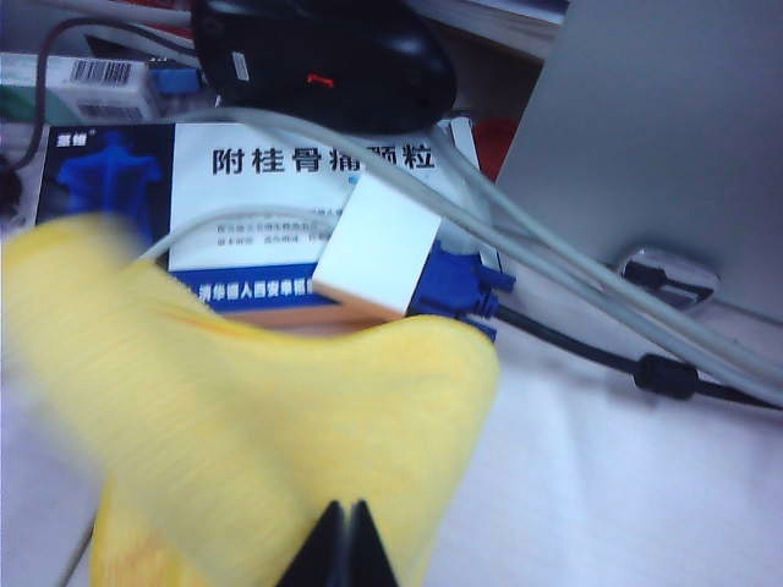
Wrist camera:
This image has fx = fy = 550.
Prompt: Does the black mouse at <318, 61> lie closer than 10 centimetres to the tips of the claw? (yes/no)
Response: No

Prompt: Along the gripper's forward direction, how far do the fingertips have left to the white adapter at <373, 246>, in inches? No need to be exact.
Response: About 5 inches

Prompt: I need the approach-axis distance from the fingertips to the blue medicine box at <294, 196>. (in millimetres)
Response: About 166 millimetres

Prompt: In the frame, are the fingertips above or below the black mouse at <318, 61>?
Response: Below

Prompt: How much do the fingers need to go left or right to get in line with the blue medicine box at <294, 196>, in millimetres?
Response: 40 millimetres to the left

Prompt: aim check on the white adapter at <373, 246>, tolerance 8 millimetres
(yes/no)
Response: No

